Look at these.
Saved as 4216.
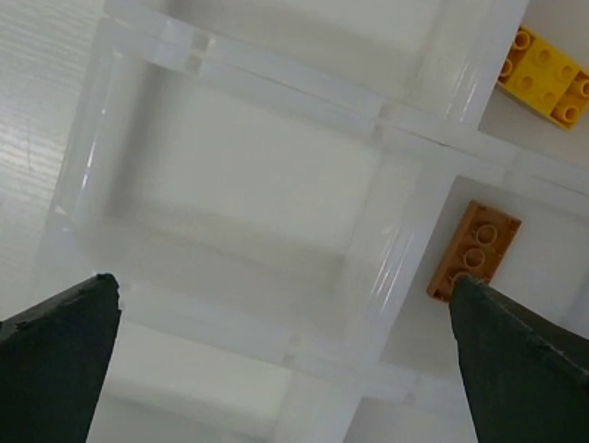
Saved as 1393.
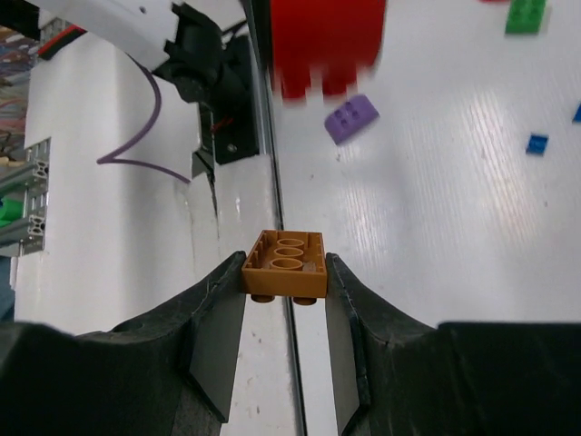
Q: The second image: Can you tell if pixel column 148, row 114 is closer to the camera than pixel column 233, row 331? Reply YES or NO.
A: NO
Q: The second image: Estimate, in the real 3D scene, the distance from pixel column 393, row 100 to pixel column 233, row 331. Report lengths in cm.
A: 38.2 cm
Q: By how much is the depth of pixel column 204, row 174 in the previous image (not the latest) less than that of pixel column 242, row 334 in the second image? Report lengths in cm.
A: 10.5 cm
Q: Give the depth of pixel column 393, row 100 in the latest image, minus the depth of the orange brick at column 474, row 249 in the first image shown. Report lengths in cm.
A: 7.9 cm
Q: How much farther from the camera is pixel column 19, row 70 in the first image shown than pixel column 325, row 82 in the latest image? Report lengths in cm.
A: 21.2 cm
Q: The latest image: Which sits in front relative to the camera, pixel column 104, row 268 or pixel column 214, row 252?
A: pixel column 214, row 252
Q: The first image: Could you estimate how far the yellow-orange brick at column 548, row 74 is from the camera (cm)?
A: 31.3 cm
